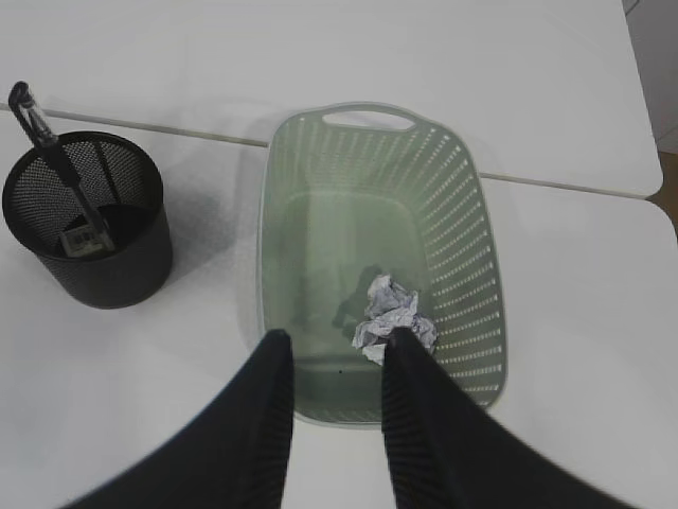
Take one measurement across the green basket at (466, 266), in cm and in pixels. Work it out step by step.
Actual span ≈ 17.2 cm
Opposite edges: (258, 279), (493, 247)
Apparent span = √((493 - 258)² + (279 - 247)²) = 237 px
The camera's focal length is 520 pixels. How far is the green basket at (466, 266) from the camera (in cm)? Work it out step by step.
Depth = focal length × actual span / apparent span = 520 × 17.2 / 237 = 37.7 cm
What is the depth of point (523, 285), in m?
0.449
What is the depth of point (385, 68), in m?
0.508
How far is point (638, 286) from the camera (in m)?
0.473
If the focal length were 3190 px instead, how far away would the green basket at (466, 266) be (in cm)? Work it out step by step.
Depth = focal length × actual span / apparent span = 3190 × 17.2 / 237 = 231.5 cm
